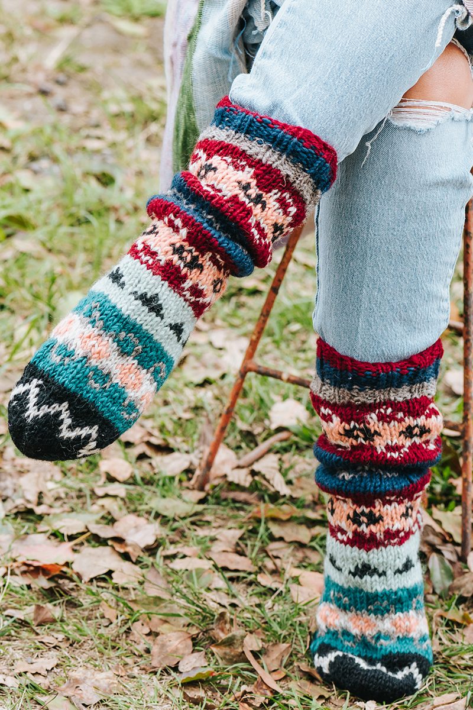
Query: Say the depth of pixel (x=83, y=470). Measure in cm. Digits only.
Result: 146.1
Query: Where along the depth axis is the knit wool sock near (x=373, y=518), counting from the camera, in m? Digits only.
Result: 1.120
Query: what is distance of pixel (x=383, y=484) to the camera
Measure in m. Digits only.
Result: 1.101
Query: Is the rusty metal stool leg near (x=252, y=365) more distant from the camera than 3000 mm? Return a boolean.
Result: false
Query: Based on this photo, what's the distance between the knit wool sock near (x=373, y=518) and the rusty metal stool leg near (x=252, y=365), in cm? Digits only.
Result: 33.3
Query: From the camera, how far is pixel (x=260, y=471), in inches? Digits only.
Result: 57.9
